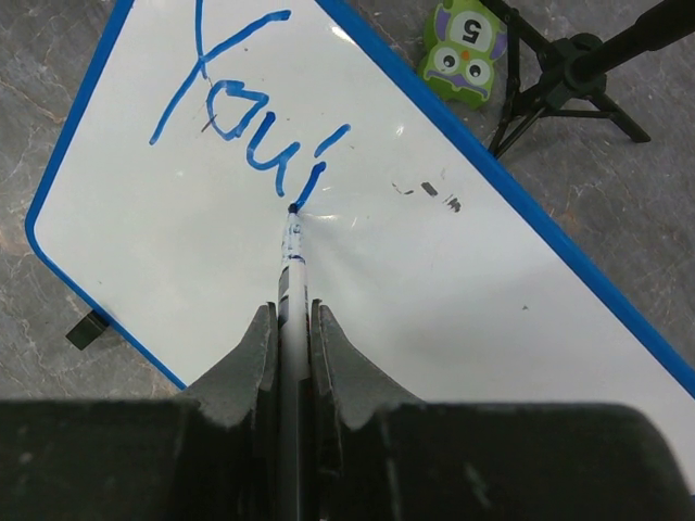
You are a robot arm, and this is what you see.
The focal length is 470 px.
0.9 cm of clearance, enough for the blue writing at 232,86? no
Quick one: depth of the whiteboard? about 17.3 cm
Please estimate how far the blue writing at 232,86 lies from the whiteboard at 265,109. about 1.5 cm
